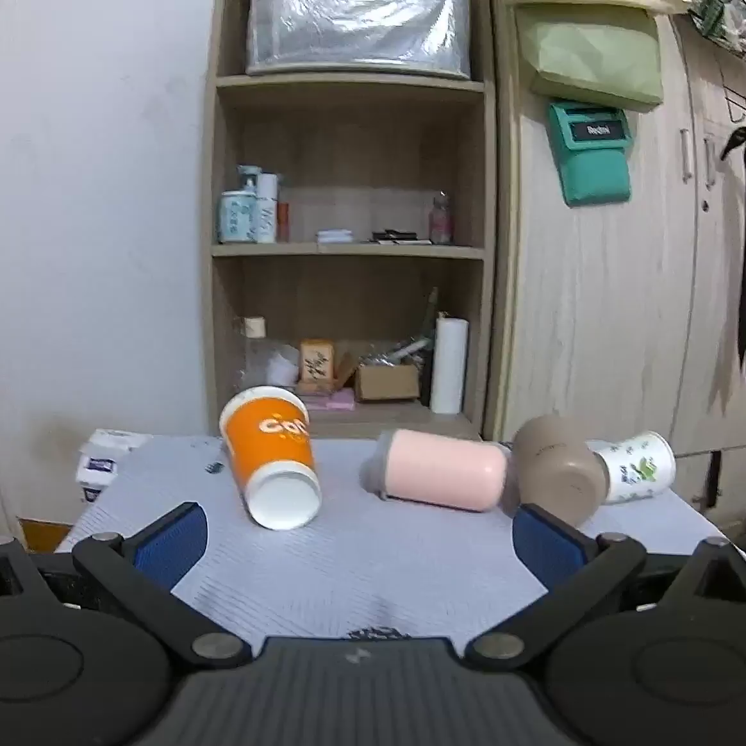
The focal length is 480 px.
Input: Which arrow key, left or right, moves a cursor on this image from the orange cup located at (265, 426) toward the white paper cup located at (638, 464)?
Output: right
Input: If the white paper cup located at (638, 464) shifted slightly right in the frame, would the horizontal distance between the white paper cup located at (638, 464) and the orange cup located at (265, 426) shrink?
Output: no
